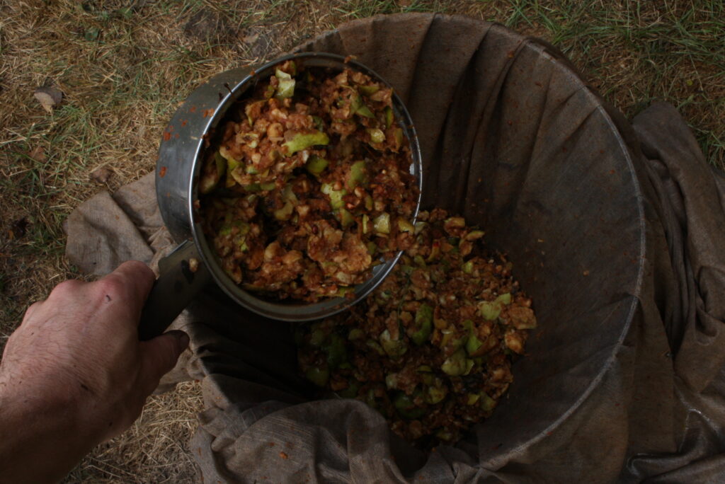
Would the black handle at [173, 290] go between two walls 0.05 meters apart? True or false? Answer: true
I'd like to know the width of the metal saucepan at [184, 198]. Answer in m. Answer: ~0.176 meters
